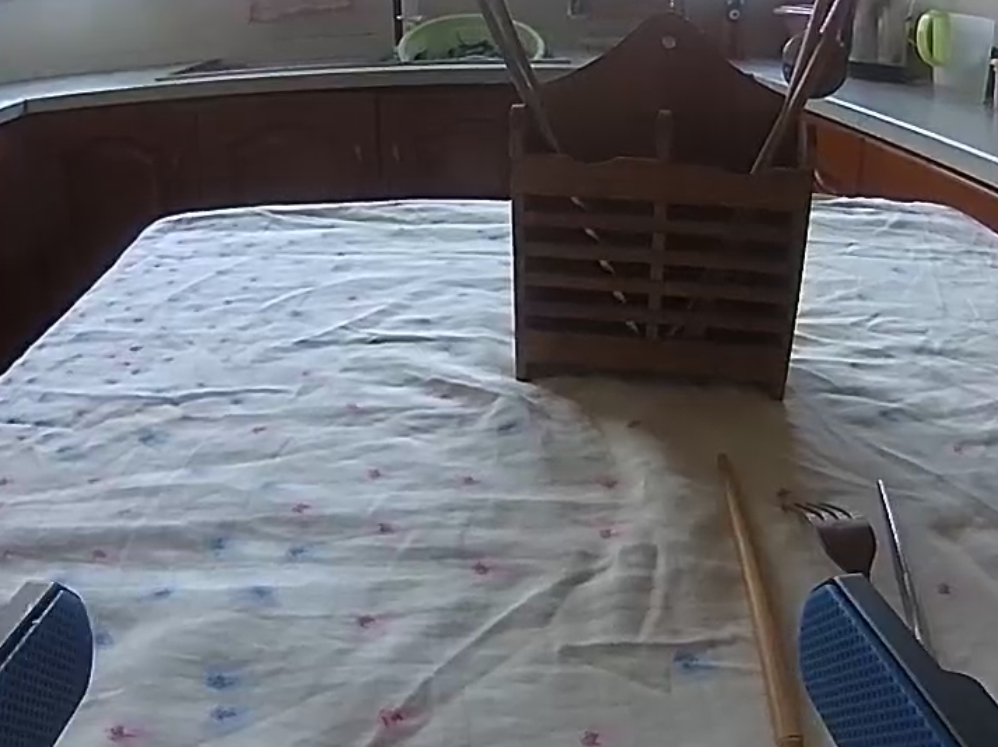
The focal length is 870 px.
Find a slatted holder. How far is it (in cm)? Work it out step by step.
Position in the image: (661, 260)
Edges: (511, 191), (809, 212)
Size in the image = √((809 − 511)² + (212 − 191)²) = 299 px
True size ≈ 14.4 cm
Distance = focal length × true size / size in the image = 870 × 14.4 / 299 = 41.9 cm
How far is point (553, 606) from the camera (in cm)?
27.9
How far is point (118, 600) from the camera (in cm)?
28.2
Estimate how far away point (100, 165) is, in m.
1.585
